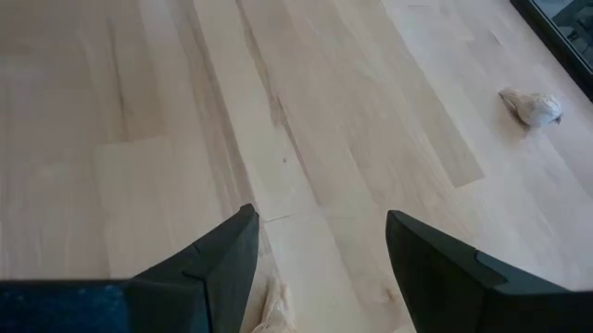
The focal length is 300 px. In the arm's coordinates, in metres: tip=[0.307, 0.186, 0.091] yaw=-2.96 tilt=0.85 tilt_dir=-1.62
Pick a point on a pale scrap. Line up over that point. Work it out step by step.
Pale scrap: pixel (271, 310)
Going straight down, the gripper lands at: (275, 262)
Offset right in the image ≈ -0.002 m
Offset up in the image ≈ -0.029 m
Image right, in the arm's axes = (cos(yaw), sin(yaw)) = (cos(-2.96), sin(-2.96)) = (-0.984, -0.181)
Image up, in the arm's axes = (-sin(yaw), cos(yaw)) = (0.181, -0.984)
Move = offset right × image right + offset up × image up = -0.002 × (-0.984, -0.181) + (-0.029) × (0.181, -0.984) = (-0.003, 0.029) m
New position = tip + move = (0.307, 0.186) + (-0.003, 0.029) = (0.304, 0.215) m
Distance to move = √((-0.003)² + 0.029²) = 0.029 m
Already lined up (within 0.02 m)? 0.029 ≥ 0.02, so no
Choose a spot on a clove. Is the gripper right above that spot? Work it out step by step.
Clove: pixel (532, 105)
Going straight down, the gripper lands at: (275, 262)
Offset right in the image ≈ 0.294 m
Offset up in the image ≈ 0.183 m
Image right, in the arm's axes = (cos(yaw), sin(yaw)) = (cos(-2.96), sin(-2.96)) = (-0.984, -0.181)
Image up, in the arm's axes = (-sin(yaw), cos(yaw)) = (0.181, -0.984)
Move = offset right × image right + offset up × image up = 0.294 × (-0.984, -0.181) + 0.183 × (0.181, -0.984) = (-0.256, -0.233) m
New position = tip + move = (0.307, 0.186) + (-0.256, -0.233) = (0.051, -0.047) m
Distance to move = √((-0.256)² + (-0.233)²) = 0.346 m
Lined up (within 0.02 m)? 0.346 ≥ 0.02, so no
